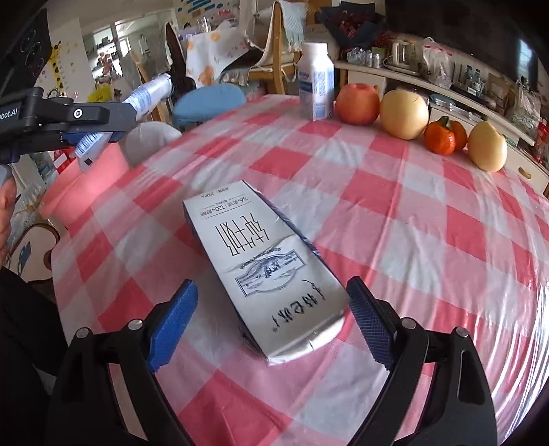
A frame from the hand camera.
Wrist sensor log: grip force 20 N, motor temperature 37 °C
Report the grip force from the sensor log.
20 N
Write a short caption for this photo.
Gripper over a checked tablecloth
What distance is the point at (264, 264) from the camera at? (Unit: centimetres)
11.4
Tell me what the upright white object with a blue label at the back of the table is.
It is a small white plastic bottle with a cap.
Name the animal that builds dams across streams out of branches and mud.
The beaver
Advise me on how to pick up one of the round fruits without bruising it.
Grip it gently around the middle
